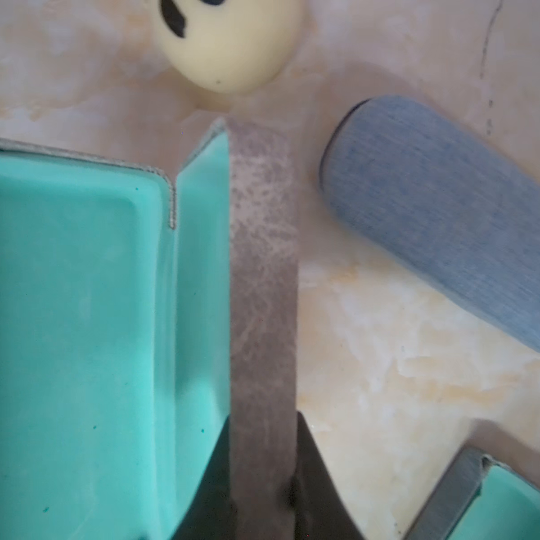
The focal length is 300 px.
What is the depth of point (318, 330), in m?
0.175
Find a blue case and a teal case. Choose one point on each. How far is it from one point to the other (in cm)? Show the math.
Blue case: pixel (471, 233), depth ≈ 13.9 cm
Teal case: pixel (60, 326), depth ≈ 10.0 cm
Gap across the image ≈ 16.7 cm
Depth gap = 13.9 - 10.0 = 3.9 cm
Total distance = √(gap across the image² + depth gap²) = √(16.7² + 3.9²) = 17.1 cm
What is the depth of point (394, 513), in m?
0.184
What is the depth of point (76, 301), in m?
0.102
